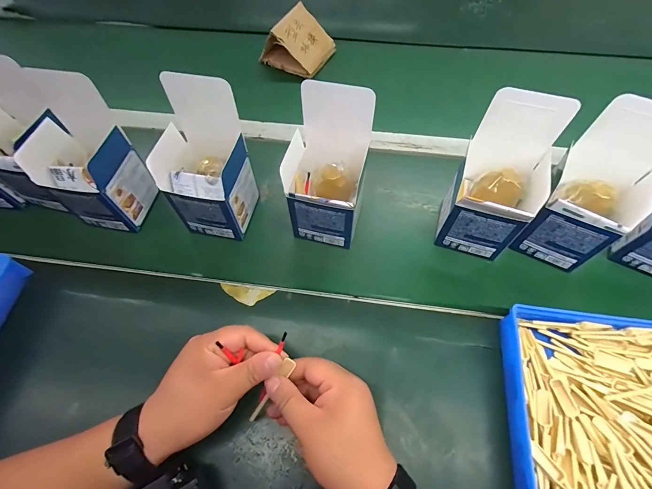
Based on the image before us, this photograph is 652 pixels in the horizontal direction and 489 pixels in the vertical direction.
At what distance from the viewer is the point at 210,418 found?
0.936ft

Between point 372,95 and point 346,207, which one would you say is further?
point 346,207

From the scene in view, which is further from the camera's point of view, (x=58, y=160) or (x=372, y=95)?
(x=58, y=160)

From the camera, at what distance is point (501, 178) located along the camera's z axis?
0.386m

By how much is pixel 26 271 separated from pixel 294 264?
0.323 m

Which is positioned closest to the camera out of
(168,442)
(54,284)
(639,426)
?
(168,442)

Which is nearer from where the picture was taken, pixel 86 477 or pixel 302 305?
pixel 86 477

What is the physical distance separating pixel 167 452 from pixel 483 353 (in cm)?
33.0

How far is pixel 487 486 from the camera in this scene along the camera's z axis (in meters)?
0.317

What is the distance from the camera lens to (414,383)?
1.203ft

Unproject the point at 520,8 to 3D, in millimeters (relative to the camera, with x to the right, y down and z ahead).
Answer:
(428, -520, 725)

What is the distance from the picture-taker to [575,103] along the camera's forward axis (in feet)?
1.056

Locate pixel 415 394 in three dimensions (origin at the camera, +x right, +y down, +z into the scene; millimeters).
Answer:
(99, 165, 362)

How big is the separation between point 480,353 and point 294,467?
23.4 centimetres

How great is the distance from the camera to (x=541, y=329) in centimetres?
36.5

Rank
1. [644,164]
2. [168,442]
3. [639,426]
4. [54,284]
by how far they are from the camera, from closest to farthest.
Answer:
[168,442]
[639,426]
[644,164]
[54,284]

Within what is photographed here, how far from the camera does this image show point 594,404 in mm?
327

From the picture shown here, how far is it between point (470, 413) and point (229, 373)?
0.252 meters

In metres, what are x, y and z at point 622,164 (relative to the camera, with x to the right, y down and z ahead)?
(0.325, -0.088, 0.362)

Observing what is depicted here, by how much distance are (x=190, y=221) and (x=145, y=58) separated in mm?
612

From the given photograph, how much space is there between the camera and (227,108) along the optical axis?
1.219 ft

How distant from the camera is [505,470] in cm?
32.1

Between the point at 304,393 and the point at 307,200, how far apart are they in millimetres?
207
